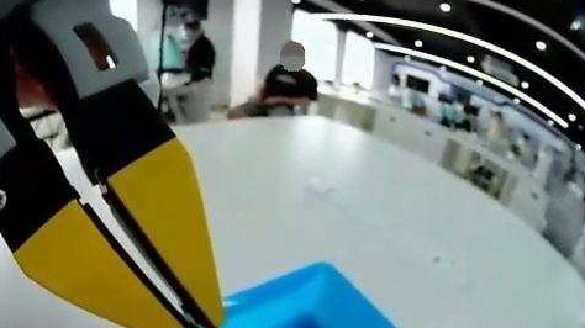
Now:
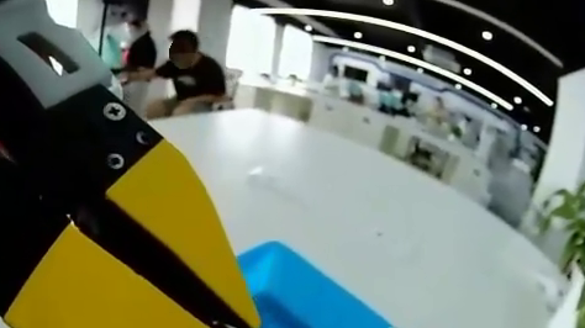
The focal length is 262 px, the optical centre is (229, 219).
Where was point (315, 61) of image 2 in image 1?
[377, 69]
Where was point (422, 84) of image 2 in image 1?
[482, 97]
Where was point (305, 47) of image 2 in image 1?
[367, 54]
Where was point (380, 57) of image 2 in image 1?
[441, 67]
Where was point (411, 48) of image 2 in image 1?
[471, 59]
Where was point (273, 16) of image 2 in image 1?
[334, 22]
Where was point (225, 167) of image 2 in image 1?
[282, 175]
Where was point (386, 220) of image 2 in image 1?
[444, 243]
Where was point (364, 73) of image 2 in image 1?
[426, 83]
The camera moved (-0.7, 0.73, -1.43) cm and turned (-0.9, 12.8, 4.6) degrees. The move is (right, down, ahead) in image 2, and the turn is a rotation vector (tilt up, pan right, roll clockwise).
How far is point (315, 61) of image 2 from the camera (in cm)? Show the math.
Same point in image 1: (377, 69)
Lens distortion: too large to triangulate
Depth ≈ 452.1 cm
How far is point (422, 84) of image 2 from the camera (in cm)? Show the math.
Same point in image 1: (482, 97)
Lens distortion: too large to triangulate
Depth ≈ 325.2 cm
